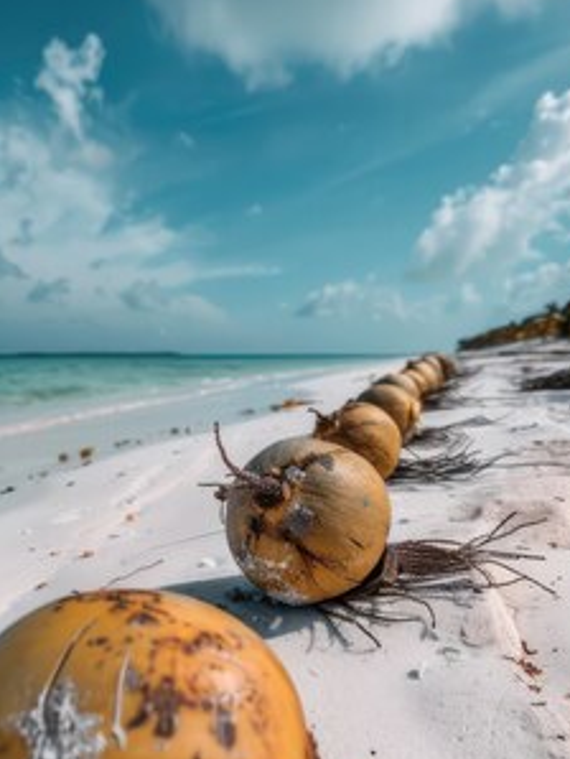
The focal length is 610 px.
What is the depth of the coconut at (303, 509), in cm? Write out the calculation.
Opposite edges: (222, 519), (391, 519)
Physical size ~ 19.8 cm
Apparent size = 391 - 222 = 169 px
Depth = focal length * physical size / apparent size = 610 * 19.8 / 169 = 71.5 cm
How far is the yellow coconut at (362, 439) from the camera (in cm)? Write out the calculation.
Opposite edges: (315, 410), (398, 465)
Physical size ~ 20.0 cm
Apparent size = sqrt((398 - 315)**2 + (465 - 410)**2) = 100 px
Depth = focal length * physical size / apparent size = 610 * 20.0 / 100 = 122.0 cm
